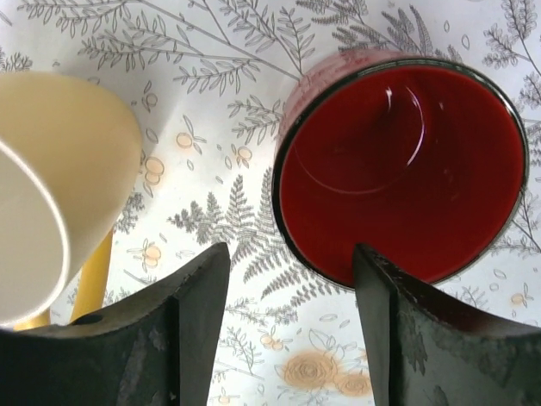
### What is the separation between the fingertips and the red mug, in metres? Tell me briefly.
Distance is 0.094 m.

